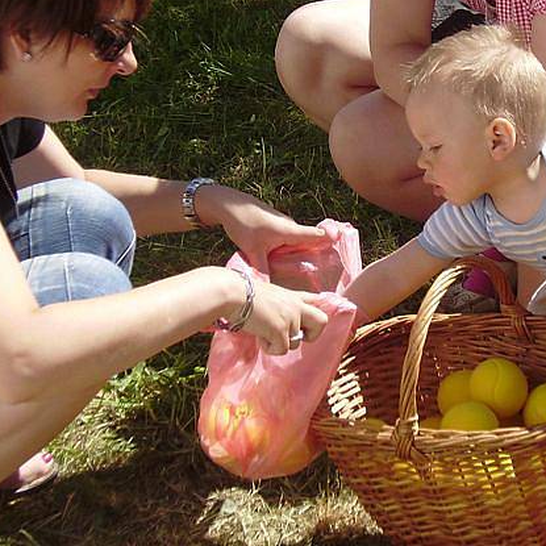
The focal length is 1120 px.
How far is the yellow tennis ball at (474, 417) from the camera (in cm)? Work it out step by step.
Opposite edges: (440, 420), (499, 420)
Actual size ≈ 11.1 cm
Size in pixels = 499 - 440 = 59 px
Depth = focal length × actual size / size in pixels = 1120 × 11.1 / 59 = 210.7 cm
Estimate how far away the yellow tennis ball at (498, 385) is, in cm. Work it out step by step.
Opposite edges: (501, 358), (501, 419)
Actual size ≈ 11.8 cm
Size in pixels = 419 - 358 = 61 px
Depth = focal length × actual size / size in pixels = 1120 × 11.8 / 61 = 216.7 cm
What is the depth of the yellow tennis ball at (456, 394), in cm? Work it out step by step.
Opposite edges: (469, 369), (439, 413)
Actual size ≈ 10.6 cm
Size in pixels = √((469 - 439)² + (413 - 369)²) = 53 px
Depth = focal length × actual size / size in pixels = 1120 × 10.6 / 53 = 224.0 cm
